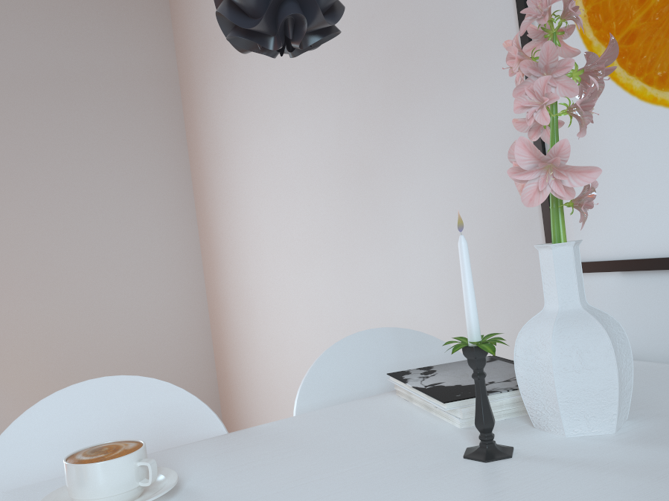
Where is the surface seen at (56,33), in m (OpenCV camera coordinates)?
(-1.30, -1.02, 3.06)

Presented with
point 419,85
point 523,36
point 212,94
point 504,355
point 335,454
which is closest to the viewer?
point 335,454

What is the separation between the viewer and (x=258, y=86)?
2.53m

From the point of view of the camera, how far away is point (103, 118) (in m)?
3.15

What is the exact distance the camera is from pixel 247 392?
2.99 metres

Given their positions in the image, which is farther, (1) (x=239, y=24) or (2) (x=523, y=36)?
(2) (x=523, y=36)

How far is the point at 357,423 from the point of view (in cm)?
100

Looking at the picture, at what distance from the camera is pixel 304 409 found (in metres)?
1.21

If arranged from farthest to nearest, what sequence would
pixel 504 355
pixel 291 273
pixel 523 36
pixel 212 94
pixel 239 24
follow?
pixel 212 94 → pixel 291 273 → pixel 504 355 → pixel 523 36 → pixel 239 24

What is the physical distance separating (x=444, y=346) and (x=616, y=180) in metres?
0.46

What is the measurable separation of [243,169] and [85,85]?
992 mm

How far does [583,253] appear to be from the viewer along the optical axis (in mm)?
1297

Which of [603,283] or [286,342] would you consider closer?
[603,283]

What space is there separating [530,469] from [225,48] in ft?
7.93

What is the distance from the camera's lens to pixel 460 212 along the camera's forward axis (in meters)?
1.61

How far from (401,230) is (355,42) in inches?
22.4

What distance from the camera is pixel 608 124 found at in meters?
1.22

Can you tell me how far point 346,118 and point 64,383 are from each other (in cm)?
189

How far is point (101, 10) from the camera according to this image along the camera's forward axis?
3.17 metres

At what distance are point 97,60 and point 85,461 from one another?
9.19 feet

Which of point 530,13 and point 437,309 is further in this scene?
point 437,309

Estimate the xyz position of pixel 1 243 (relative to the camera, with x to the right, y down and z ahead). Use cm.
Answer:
(-148, -3, 290)

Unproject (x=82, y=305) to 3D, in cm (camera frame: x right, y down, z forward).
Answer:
(-117, 25, 305)
